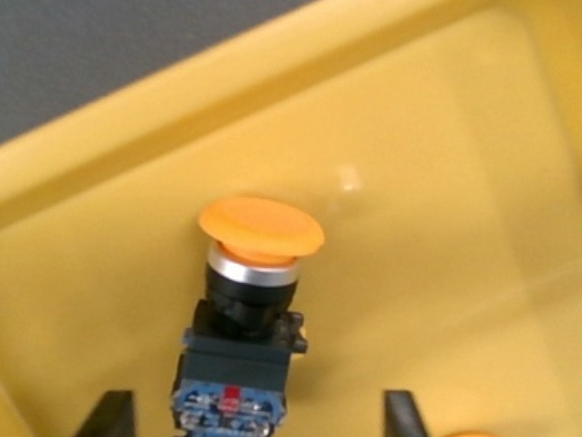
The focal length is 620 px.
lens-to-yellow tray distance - 21 centimeters.
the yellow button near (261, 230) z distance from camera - 18 centimeters.
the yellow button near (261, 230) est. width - 4 centimeters.
